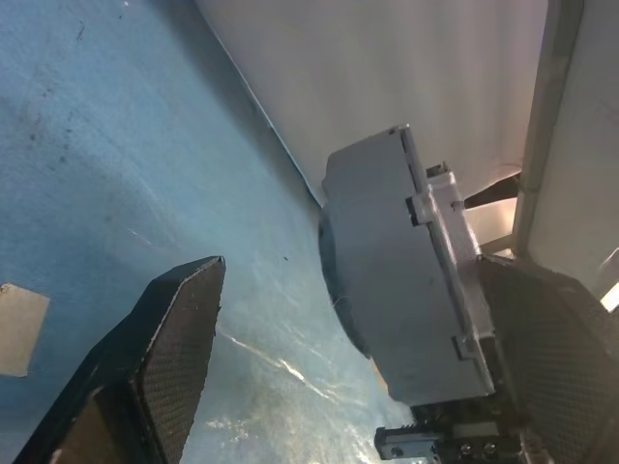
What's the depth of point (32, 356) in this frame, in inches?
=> 4.1
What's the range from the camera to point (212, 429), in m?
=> 0.170
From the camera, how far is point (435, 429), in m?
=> 0.149
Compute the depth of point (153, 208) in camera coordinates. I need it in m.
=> 0.191
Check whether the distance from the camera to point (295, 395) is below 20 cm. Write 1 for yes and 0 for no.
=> 0
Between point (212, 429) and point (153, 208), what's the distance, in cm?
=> 11.0
